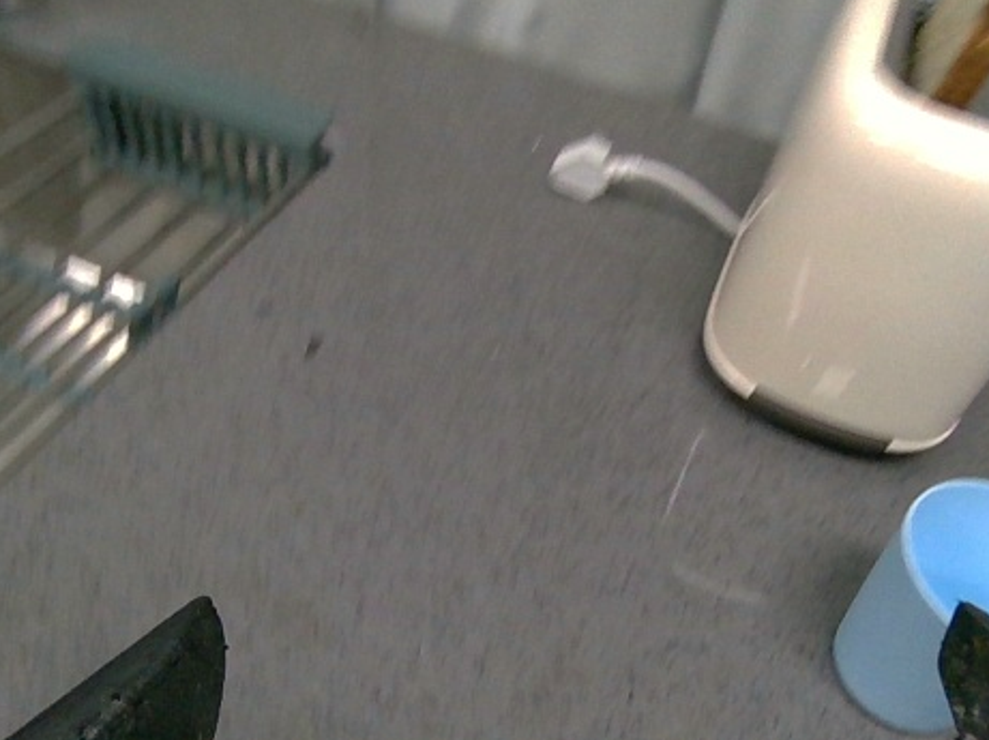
Projected onto the approach axis, the distance from the fingertips to the cup @ [981, 543] comes to 203 mm.
The lateral move that lines the hand up with the cup @ [981, 543] is 185 mm to the right.
